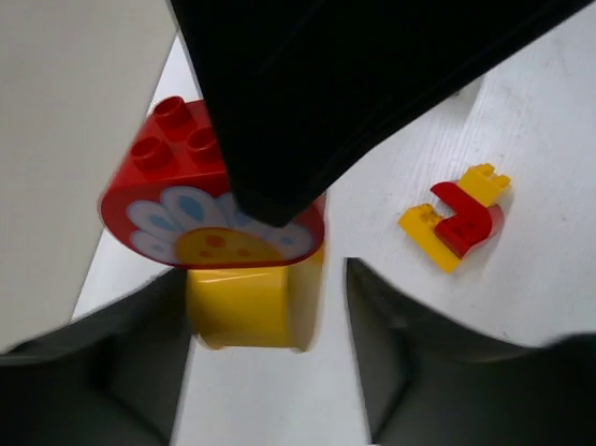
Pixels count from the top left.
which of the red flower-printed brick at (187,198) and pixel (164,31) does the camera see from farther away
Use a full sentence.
Of the red flower-printed brick at (187,198) and pixel (164,31), the more distant from the viewpoint is pixel (164,31).
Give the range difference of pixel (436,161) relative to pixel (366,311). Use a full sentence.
The extra depth of pixel (436,161) over pixel (366,311) is 29.8cm.
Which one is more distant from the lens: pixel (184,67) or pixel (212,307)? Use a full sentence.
Of the two, pixel (184,67) and pixel (212,307), the farther is pixel (184,67).
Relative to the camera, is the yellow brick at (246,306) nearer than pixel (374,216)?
yep
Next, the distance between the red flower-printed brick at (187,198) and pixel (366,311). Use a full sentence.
The actual distance between the red flower-printed brick at (187,198) and pixel (366,311) is close to 5.2cm.
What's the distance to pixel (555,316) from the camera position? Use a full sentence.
From the viewpoint of this photo, pixel (555,316) is 34.6cm away.
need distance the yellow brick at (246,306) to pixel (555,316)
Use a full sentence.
The distance separating the yellow brick at (246,306) and pixel (555,316) is roughly 32.4cm.
